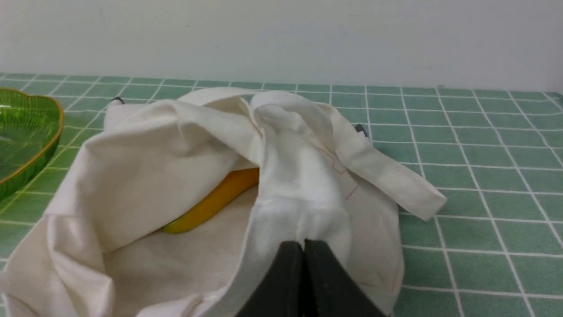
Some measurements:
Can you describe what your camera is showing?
A crumpled off-white cloth or fabric bag lies on a green tiled surface with a yellow-orange object partly tucked inside it, a green dish-like object at the left edge, and dark gripper fingers at the bottom.
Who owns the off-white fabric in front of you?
I can't tell who owns it from a photo.
Could you figure out which of the surface at <92, 62> and the yellow-orange fruit at pixel <214, 196> is farther away?
The surface at <92, 62>, I'd say.
What is the depth value of the surface at <481, 100>? Give it in centimetres.
I'd estimate 56.5 centimeters.
What is the distance between the camera and the point at pixel <388, 177>? Give it in centimetres.
Its depth is about 35.1 centimeters.
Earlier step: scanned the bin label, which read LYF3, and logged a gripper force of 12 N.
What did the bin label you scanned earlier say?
It said LYF3.
From the camera, how far is the surface at <45, 225>? Give it in centimetres.
Its depth is about 27.4 centimeters.
